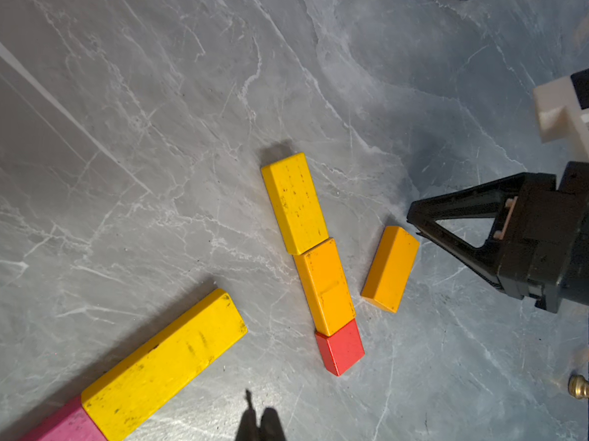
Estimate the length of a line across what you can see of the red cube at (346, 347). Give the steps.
Actual size ≈ 3.3 cm
Edge pixels: (322, 356), (362, 342)
Size in the image = √((362 − 322)² + (356 − 342)²) = 42 px
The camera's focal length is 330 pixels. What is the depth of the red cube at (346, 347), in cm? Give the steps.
Distance = focal length × actual size ÷ size in the image = 330 × 3.3 ÷ 42 = 25.9 cm
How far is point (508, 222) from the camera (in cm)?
20.8
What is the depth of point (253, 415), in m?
0.09
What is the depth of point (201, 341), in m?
0.19
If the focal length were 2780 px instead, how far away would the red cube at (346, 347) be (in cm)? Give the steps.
Distance = focal length × actual size ÷ size in the image = 2780 × 3.3 ÷ 42 = 218.4 cm
